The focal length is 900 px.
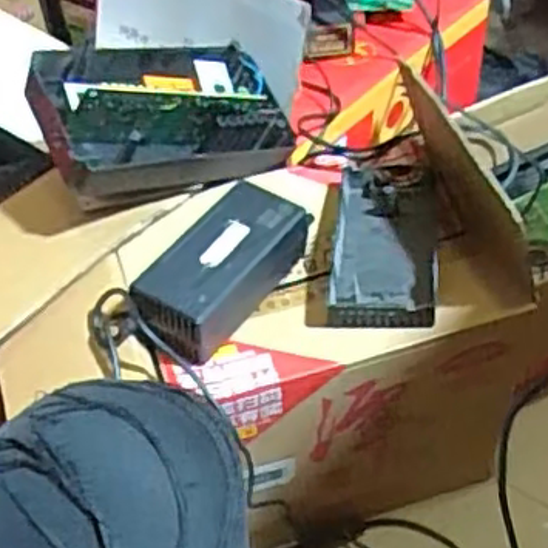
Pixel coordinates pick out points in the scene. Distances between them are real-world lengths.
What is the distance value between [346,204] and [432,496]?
32.8cm

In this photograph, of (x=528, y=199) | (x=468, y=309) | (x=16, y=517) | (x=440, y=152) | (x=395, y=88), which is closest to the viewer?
(x=16, y=517)

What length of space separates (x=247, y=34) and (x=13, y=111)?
1.216 ft

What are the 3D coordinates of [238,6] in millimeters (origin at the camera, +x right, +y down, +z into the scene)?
(-33, -253, 880)

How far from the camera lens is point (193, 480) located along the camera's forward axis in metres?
0.378

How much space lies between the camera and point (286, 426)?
75.3 centimetres

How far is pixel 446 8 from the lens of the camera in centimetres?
107.0

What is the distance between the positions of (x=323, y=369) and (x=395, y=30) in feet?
1.626

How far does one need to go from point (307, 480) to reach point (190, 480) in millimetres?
468

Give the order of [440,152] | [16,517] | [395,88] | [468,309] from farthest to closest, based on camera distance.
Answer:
[395,88] → [440,152] → [468,309] → [16,517]

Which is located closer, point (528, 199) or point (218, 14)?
point (218, 14)

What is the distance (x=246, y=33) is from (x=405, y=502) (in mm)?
496

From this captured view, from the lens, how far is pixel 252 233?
0.757 m

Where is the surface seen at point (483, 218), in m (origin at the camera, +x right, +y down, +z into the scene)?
(0.192, -0.051, 0.817)

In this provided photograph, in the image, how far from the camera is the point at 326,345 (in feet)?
2.463

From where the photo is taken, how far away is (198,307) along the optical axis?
0.694 meters

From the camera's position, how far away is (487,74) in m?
1.366

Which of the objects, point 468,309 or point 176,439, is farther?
point 468,309

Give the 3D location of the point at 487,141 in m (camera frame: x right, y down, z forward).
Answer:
(0.256, -0.159, 1.081)

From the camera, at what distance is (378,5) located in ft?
3.499

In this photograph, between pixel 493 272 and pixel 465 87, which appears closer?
pixel 493 272

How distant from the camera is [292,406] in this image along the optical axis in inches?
28.84

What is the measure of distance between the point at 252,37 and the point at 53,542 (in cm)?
63.6
